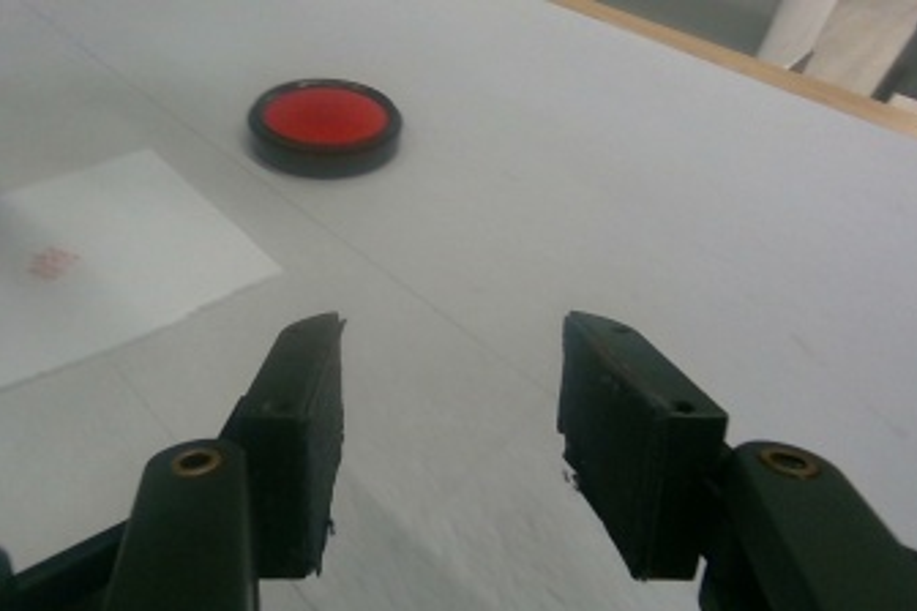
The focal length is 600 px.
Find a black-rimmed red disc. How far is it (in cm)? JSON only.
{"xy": [323, 121], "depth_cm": 26.2}
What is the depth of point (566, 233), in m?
0.237
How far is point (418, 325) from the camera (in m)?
0.197
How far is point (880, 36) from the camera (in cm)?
187.1
